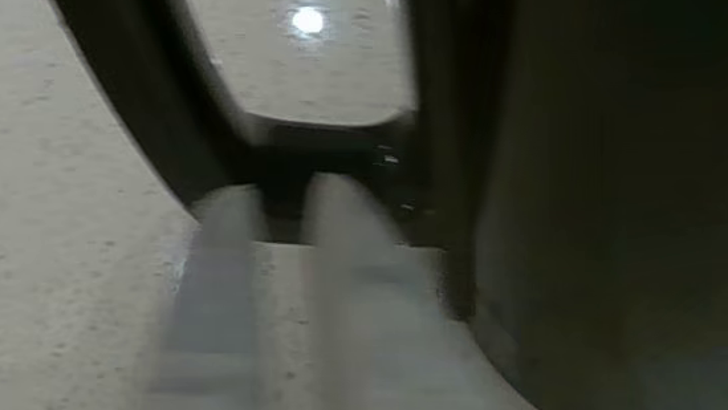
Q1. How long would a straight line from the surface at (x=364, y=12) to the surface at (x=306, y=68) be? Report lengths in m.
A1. The distance is about 0.034 m.

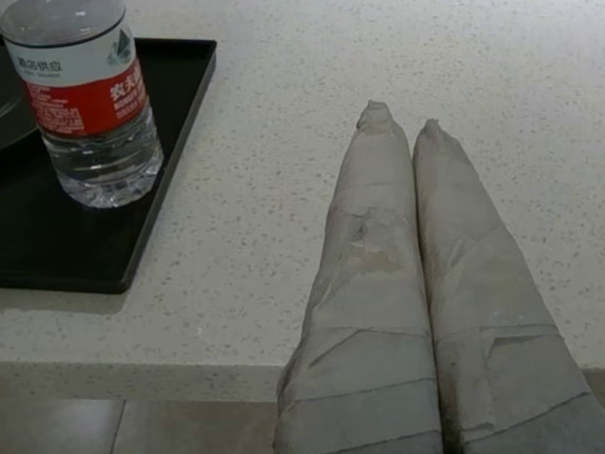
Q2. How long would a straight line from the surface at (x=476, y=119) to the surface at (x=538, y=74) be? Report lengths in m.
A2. The distance is about 0.082 m.

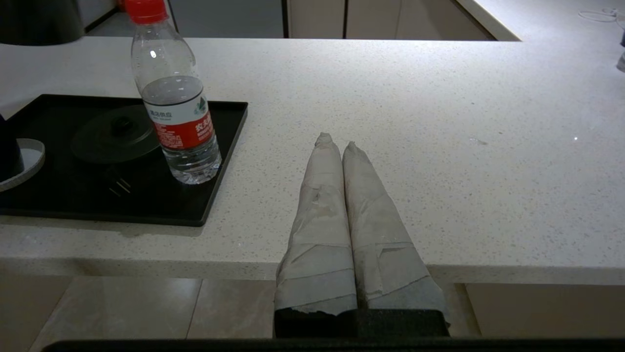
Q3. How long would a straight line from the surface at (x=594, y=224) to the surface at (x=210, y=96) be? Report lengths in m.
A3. The distance is about 0.585 m.

